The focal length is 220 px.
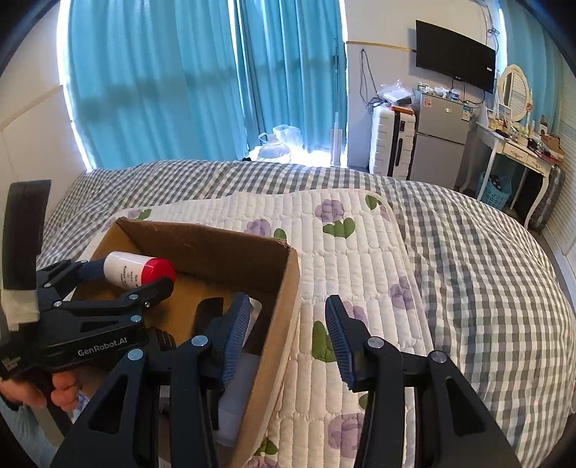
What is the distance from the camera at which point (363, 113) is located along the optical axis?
5.062 feet

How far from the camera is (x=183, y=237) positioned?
196mm

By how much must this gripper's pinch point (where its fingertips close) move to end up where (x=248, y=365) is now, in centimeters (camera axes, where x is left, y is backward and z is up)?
(3.7, -4.7, -7.4)

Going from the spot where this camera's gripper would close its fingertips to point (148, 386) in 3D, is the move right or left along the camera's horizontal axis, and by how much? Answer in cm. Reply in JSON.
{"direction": "left", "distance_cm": 5.0}

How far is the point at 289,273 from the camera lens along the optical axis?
15.1cm

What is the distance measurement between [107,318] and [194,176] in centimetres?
40.3

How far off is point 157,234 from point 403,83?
189.9 centimetres

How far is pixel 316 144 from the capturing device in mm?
1972

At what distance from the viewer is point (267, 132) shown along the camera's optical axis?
1985 mm

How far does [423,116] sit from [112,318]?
165.2 cm

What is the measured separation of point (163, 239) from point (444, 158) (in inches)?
67.24

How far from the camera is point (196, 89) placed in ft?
3.75

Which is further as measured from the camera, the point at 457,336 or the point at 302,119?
the point at 302,119

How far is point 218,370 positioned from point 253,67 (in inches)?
86.89

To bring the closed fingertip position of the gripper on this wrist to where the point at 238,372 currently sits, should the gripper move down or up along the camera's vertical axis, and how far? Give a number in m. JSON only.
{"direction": "down", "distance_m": 0.081}

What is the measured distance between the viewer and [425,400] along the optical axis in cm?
5.1

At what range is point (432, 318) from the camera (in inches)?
7.19

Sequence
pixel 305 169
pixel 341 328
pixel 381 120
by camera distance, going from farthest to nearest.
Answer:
pixel 381 120 > pixel 305 169 > pixel 341 328

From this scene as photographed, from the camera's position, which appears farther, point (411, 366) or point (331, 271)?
point (331, 271)

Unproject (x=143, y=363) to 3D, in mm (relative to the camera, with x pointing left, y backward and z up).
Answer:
(51, -57, -43)

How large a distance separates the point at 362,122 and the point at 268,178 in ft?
5.38

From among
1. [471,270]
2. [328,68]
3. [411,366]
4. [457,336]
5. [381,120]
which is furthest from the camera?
[328,68]

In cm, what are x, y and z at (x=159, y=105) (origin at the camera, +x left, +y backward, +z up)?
(73.6, -93.3, 78.3)

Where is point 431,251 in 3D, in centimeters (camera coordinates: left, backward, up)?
(-18.9, -24.8, -1.3)

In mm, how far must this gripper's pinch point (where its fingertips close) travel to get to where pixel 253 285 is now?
118

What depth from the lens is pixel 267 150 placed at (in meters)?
1.40

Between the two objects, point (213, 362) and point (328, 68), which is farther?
point (328, 68)
